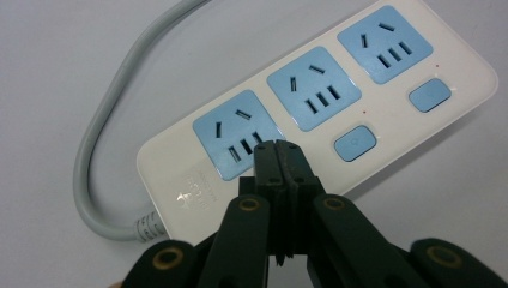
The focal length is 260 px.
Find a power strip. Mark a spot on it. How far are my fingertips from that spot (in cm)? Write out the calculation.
Where the fingertips would meet: pixel (276, 161), depth ≈ 11.4 cm
Power strip: pixel (387, 78), depth ≈ 12.2 cm
Forward = object depth - fingertip depth = 12.2 - 11.4 = 0.8 cm
Right of the fingertips ≈ 5.4 cm
Down from the fingertips ≈ -3.8 cm
Distance = √(forward² + right² + down²) = √(0.8² + 5.4² + (-3.8)²) = 6.7 cm
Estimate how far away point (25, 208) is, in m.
0.15
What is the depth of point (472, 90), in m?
0.12
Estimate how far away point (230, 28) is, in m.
0.17
